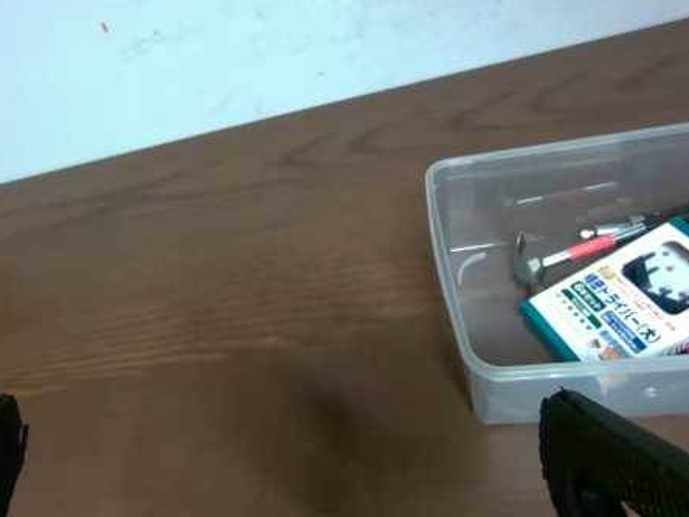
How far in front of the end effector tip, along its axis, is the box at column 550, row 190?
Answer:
Around 30.9 centimetres
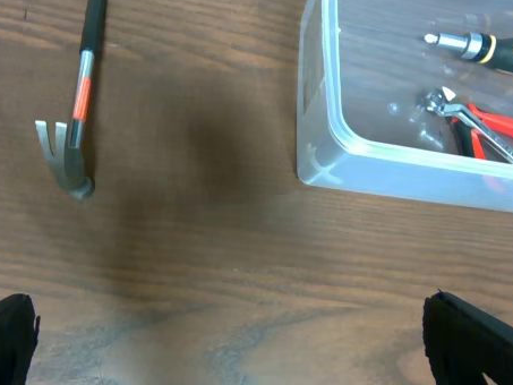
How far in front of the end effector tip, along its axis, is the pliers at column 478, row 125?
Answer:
Around 21.9 centimetres
